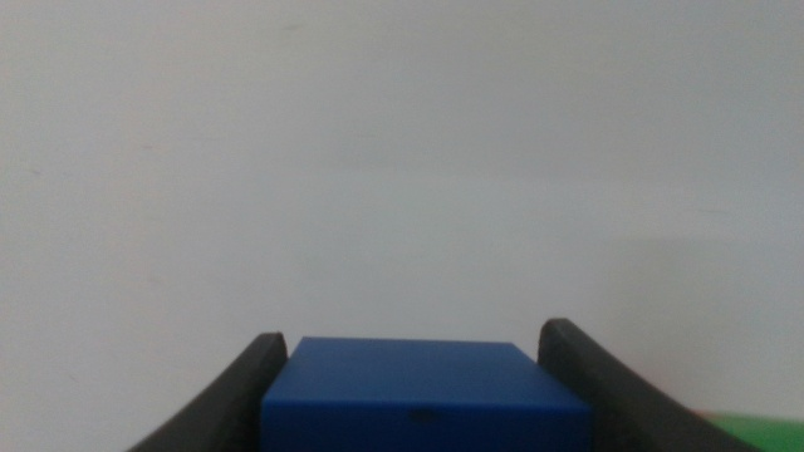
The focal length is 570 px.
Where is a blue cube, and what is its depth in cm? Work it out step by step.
Location: (367, 394)
Edges: (265, 394), (573, 394)
Size in the image = 573 - 265 = 308 px
Physical size ~ 5.4 cm
Depth = focal length * physical size / size in the image = 570 * 5.4 / 308 = 10.0 cm
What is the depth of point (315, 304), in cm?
29.3
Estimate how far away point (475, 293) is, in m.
0.311
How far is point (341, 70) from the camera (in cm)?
32.4
